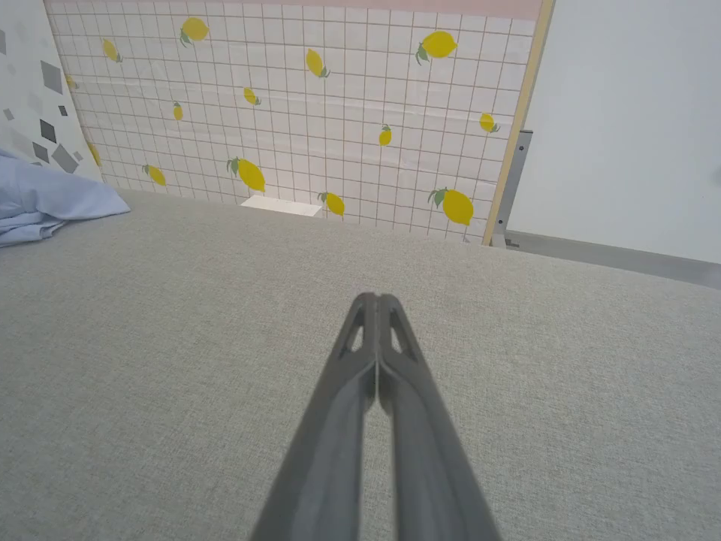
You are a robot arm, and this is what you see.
Tell me if the spot at pixel (215, 172) is nearer to the camera than 70 centimeters. -> No.
Which is further off, the spot at pixel (25, 294) or the spot at pixel (414, 46)? -> The spot at pixel (414, 46).
For the spot at pixel (146, 491) and the spot at pixel (550, 207), which is farther from the camera? -> The spot at pixel (550, 207).
Quick one: depth of the spot at pixel (712, 212) (centimetres)? -> 95.2 centimeters.
From the camera, how far is the spot at pixel (486, 233) (centimetres)? -> 97.1 centimeters.
What's the straight distance from the spot at pixel (712, 212) over to the spot at pixel (414, 46) (centimetres)? -> 90.4 centimeters.
What is the Euclidean distance between the spot at pixel (486, 233) and the spot at pixel (550, 207) (centimetres)? -> 25.8 centimeters.
